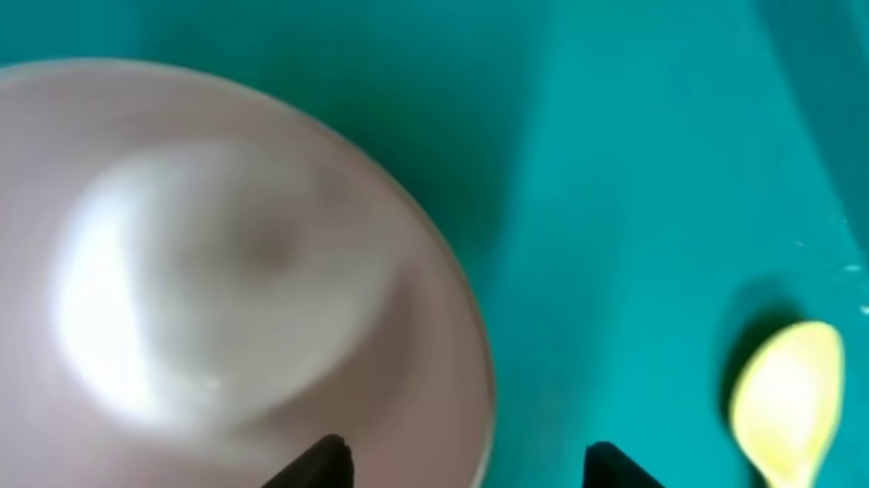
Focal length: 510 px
Which horizontal and vertical shift centers the end effector on the whitish-pink bowl @ column 205, row 289, in inches? 2.6 inches left, 0.6 inches up.
How far in the gripper's pointing direction does the whitish-pink bowl @ column 205, row 289 lie beyond the fingertips, in inches? 1.7 inches.
